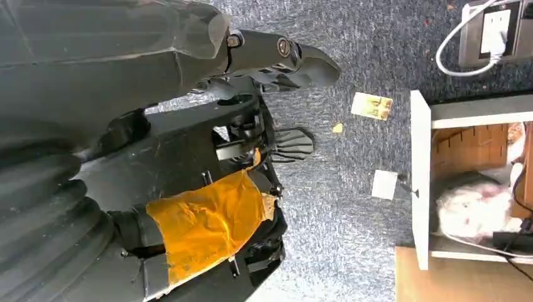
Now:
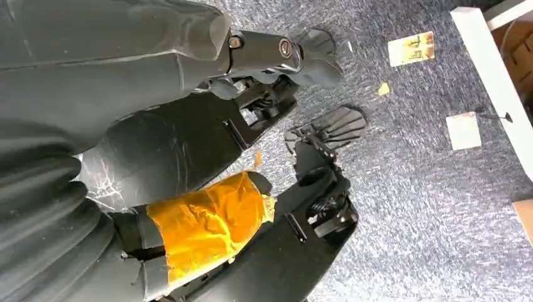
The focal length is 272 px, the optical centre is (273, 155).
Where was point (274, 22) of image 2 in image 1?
[264, 26]
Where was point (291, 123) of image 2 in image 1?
hidden
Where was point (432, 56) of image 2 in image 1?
[385, 118]
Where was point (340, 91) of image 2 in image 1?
[301, 114]
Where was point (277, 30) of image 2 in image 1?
hidden
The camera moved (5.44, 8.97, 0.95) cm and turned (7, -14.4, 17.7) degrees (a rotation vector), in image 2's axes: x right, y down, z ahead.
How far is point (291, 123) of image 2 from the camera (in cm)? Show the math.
Same point in image 1: hidden, so can't triangulate
Depth ≈ 73.4 cm
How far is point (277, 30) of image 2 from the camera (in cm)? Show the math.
Same point in image 1: hidden, so can't triangulate
Depth ≈ 62.6 cm
